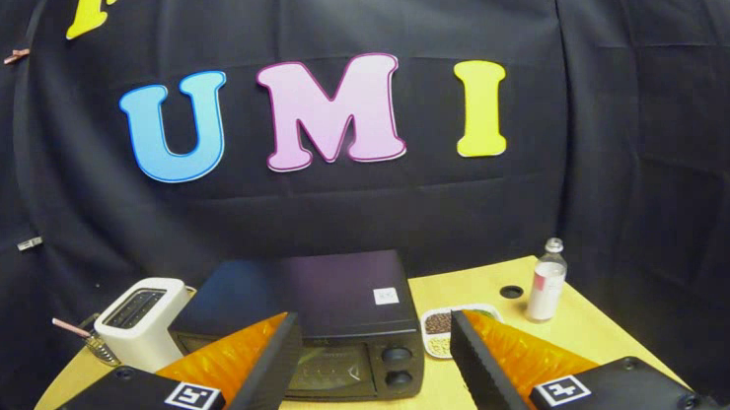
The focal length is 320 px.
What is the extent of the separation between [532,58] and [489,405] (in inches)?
43.71

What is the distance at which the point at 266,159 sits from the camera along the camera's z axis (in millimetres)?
800

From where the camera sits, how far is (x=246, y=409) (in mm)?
70

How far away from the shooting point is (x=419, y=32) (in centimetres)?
77.6

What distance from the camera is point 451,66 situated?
0.816m

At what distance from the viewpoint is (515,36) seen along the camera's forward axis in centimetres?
82.4

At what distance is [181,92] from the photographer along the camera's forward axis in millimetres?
710

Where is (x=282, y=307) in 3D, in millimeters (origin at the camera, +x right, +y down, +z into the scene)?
(-106, 153, 392)

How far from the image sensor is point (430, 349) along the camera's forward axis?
507 millimetres

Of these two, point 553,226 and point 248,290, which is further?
point 553,226

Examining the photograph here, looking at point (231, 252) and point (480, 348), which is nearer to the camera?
point (480, 348)

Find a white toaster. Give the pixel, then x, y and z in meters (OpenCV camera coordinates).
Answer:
(142, 321), at (-0.350, 0.217, 0.389)

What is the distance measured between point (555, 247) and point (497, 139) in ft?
1.696

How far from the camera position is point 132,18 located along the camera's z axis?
1.976ft

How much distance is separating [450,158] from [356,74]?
0.371 meters

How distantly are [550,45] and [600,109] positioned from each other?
30.9 centimetres

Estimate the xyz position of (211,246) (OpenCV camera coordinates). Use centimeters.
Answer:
(-43.2, 14.0, 83.6)

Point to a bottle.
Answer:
[547,280]
